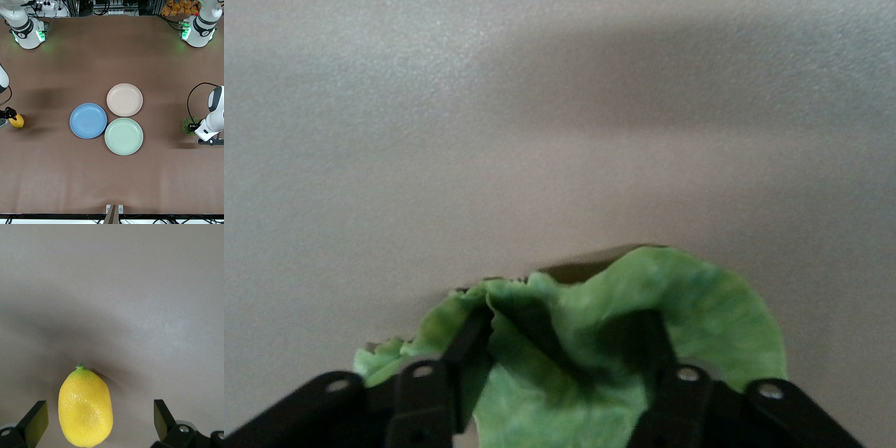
Operator: vertical offset of the lettuce at <704, 312> from the tool axis in the tool frame?
(A) up 2.2 cm
(B) down 2.2 cm
Robot: A
Operator: Estimate how far the lettuce at <704, 312> sits to the left or right of the gripper tips.
(A) right 4.6 cm
(B) left 4.6 cm
Robot: A
